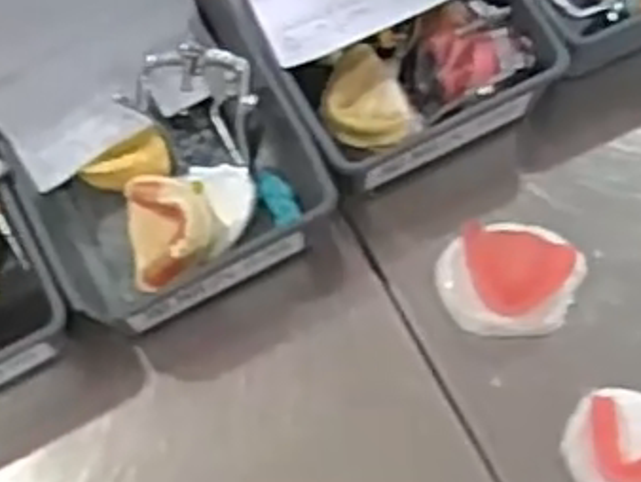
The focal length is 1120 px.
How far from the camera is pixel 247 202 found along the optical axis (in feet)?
2.224

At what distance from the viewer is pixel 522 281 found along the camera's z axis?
25.72 inches

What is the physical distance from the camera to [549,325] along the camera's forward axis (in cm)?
66.6

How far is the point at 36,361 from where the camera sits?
671 mm

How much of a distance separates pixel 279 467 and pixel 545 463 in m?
0.151

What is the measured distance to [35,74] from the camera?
67.4cm

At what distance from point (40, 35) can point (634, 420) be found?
0.410m

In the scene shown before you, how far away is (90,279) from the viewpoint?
685 mm

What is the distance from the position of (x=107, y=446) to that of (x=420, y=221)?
0.772 ft

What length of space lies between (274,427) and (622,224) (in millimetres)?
244

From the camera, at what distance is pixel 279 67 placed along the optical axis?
0.664 meters

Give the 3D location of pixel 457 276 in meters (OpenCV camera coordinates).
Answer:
(0.081, 0.021, 0.668)

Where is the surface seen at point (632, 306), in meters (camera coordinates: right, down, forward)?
(0.186, 0.039, 0.674)

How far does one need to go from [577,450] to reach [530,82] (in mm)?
216

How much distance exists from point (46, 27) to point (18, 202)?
0.348ft

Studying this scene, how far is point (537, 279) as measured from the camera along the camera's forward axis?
25.79 inches

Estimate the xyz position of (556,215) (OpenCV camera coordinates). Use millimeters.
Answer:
(145, -16, 694)

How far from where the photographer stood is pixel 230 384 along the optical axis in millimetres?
665
